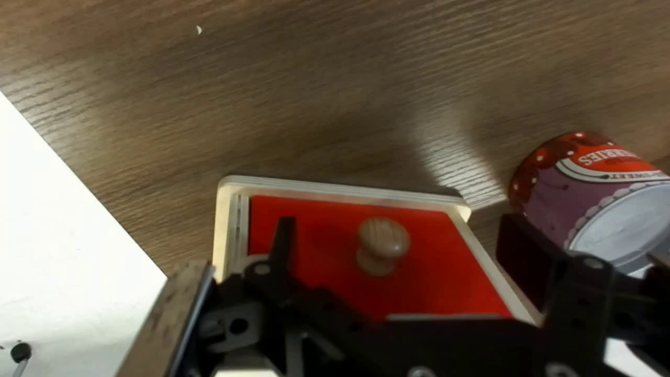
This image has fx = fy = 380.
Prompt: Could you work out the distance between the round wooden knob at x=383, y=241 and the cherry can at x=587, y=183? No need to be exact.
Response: about 10 centimeters

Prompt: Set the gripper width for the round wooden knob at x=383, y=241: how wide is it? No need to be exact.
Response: about 2 centimeters

